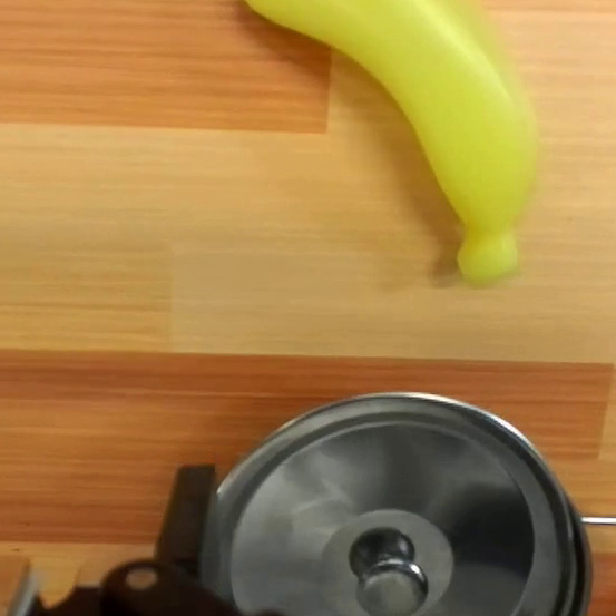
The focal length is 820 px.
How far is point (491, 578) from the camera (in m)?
0.22
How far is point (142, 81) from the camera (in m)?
0.21
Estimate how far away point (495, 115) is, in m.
0.19
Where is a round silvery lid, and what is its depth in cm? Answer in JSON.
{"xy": [396, 530], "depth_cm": 22.1}
